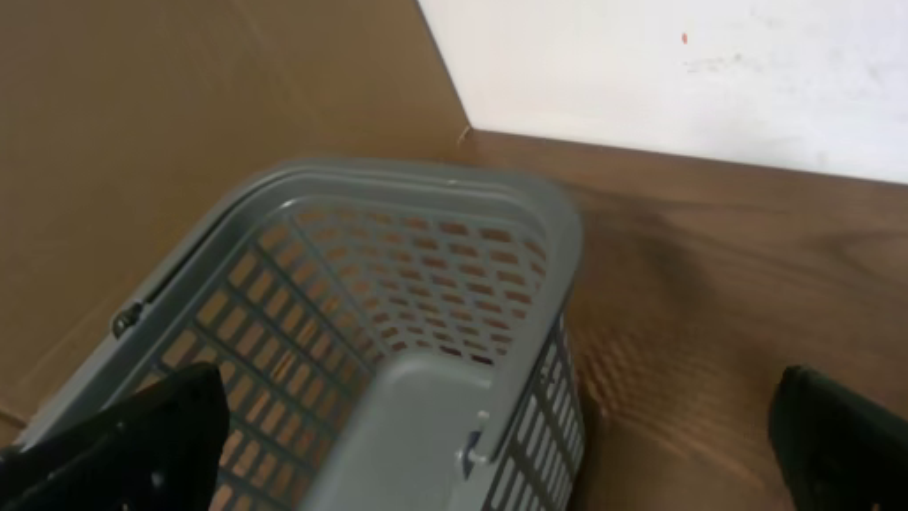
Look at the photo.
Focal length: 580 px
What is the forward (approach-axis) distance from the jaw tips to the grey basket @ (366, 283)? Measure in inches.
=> Still 14.3 inches.
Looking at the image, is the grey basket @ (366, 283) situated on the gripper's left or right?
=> Hmm, left.
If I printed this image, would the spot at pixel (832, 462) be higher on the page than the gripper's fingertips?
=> No.
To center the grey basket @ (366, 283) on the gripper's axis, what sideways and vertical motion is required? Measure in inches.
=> Shift 4.6 inches to the left and 9.2 inches down.
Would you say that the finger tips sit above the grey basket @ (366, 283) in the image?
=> No.
